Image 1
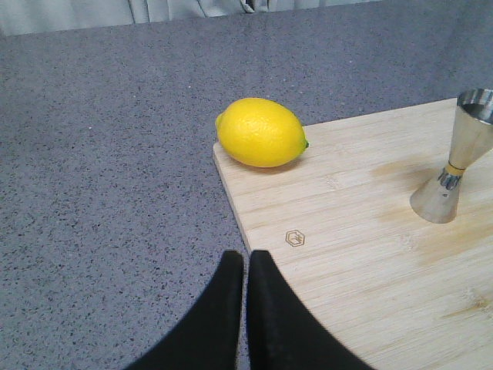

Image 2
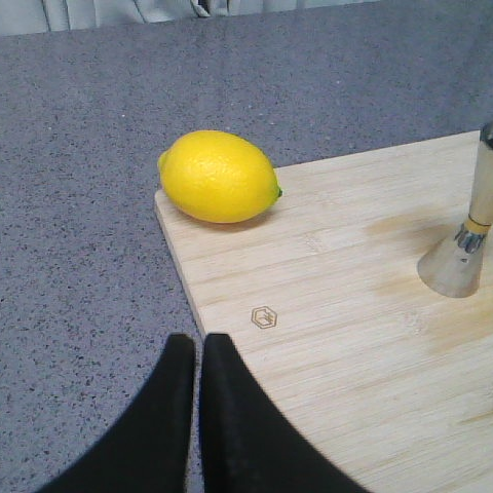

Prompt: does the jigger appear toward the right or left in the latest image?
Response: right

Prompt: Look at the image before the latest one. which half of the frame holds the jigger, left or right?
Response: right

